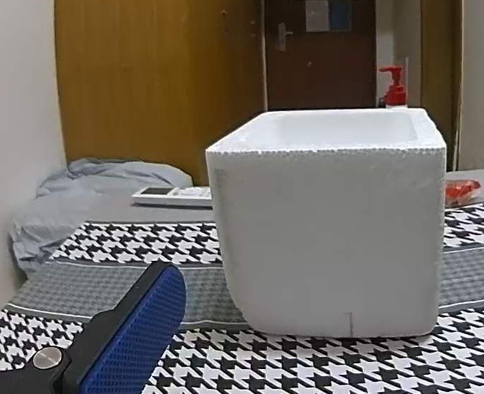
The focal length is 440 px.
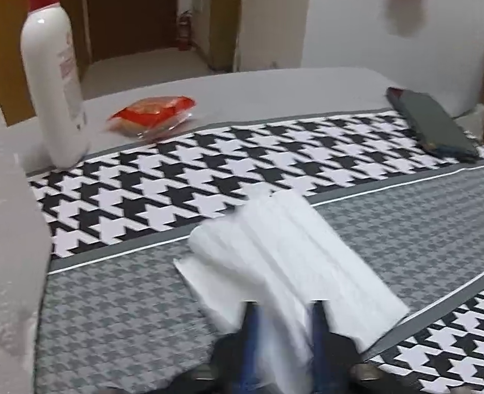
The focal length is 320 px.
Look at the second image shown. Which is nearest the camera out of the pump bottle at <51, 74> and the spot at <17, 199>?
That would be the spot at <17, 199>.
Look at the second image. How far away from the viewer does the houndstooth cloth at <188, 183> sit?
It's about 0.25 metres away.
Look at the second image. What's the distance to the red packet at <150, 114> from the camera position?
The depth is 0.29 metres.
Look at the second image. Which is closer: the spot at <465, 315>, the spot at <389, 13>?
The spot at <465, 315> is closest.
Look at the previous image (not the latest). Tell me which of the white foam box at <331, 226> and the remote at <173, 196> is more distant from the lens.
The remote is the farther one.
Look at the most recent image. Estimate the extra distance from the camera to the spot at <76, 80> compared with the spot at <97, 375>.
0.12 metres farther.
